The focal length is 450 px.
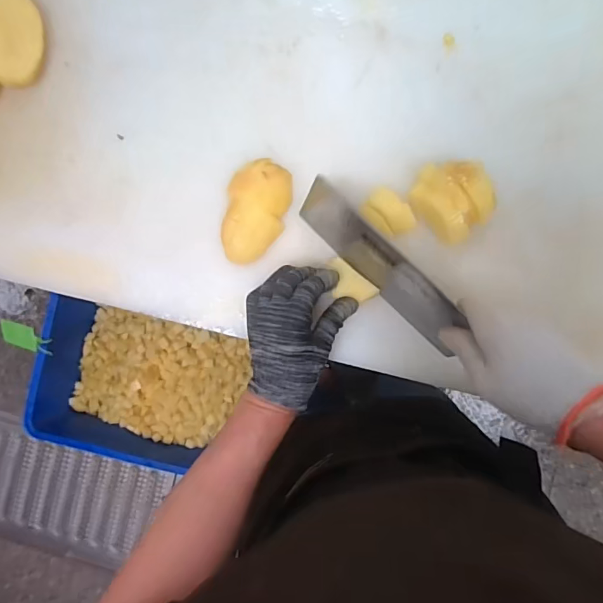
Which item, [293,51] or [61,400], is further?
[61,400]

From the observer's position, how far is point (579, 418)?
1.052 ft

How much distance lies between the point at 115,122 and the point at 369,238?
29.8 centimetres

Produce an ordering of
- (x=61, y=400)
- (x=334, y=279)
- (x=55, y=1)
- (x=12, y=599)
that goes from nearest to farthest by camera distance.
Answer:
(x=334, y=279)
(x=55, y=1)
(x=61, y=400)
(x=12, y=599)

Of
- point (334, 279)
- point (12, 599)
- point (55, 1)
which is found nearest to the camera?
point (334, 279)

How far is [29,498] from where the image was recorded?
4.802ft

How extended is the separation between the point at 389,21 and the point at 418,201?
0.198 metres

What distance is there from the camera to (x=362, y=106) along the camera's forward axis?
462 millimetres

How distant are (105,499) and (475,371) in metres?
1.398

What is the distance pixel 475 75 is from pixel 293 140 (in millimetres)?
198

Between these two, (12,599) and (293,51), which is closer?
(293,51)

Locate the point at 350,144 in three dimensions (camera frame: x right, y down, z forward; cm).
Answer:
(5.1, -16.5, 46.5)

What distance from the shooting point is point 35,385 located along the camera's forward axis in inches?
44.12

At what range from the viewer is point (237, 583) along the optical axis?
0.788 feet

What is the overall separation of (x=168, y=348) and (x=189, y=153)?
80.3 cm

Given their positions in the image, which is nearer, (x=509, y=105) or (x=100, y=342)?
(x=509, y=105)

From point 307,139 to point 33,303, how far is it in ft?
4.777

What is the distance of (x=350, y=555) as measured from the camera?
0.816ft

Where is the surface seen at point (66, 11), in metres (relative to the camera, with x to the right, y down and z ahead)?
(-0.250, -0.310, 0.458)

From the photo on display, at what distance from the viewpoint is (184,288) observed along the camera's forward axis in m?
0.468

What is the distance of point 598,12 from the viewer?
1.493 ft

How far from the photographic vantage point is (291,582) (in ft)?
0.770

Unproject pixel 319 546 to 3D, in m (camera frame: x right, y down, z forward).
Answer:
(0.010, 0.136, 0.259)
